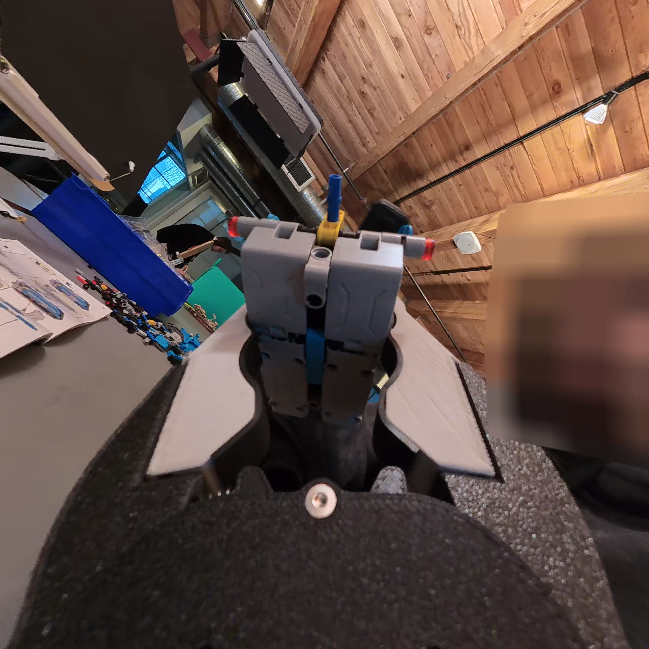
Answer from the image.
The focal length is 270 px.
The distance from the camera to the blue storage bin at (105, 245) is 0.529 meters.
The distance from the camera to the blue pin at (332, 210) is 0.103 meters.
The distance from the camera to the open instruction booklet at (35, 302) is 0.237 meters.
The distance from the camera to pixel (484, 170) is 2.622 meters.
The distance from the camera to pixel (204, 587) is 0.041 meters.
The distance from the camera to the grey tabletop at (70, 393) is 0.205 meters.
